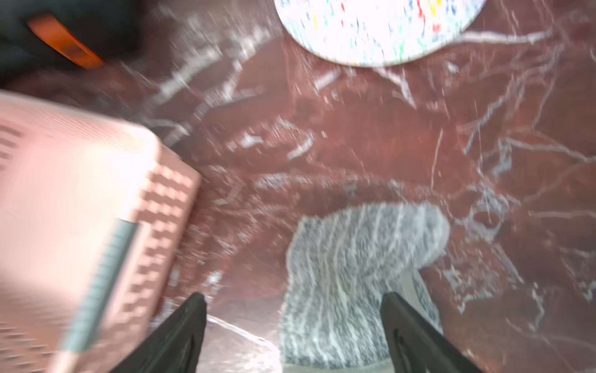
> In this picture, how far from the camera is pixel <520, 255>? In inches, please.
7.2
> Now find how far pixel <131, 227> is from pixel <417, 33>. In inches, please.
12.5
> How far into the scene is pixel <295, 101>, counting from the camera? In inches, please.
9.3
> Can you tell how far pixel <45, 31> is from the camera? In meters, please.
0.217
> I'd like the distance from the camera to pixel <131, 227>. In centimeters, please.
15.3
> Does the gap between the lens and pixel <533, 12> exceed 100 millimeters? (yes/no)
Yes.
